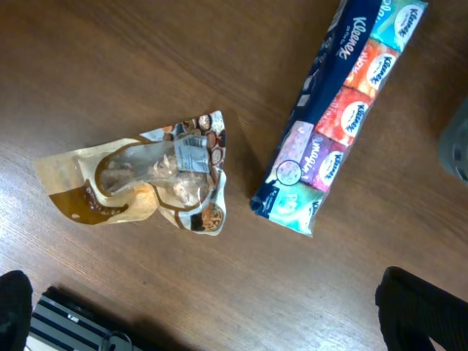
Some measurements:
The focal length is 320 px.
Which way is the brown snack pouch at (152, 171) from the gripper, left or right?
left
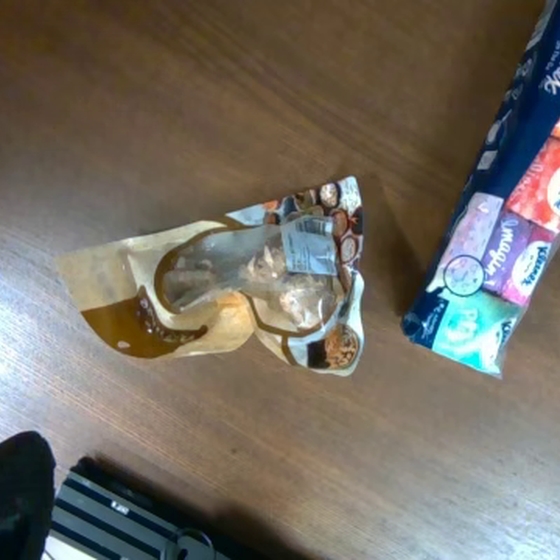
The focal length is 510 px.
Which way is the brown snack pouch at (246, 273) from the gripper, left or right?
left
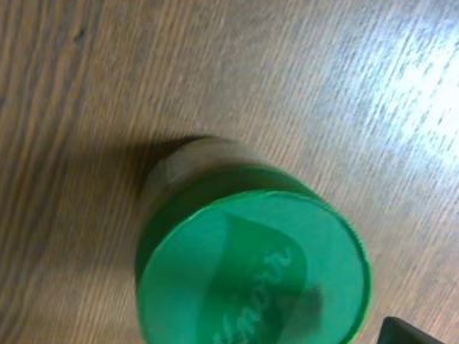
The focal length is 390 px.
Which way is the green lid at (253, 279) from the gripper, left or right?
right
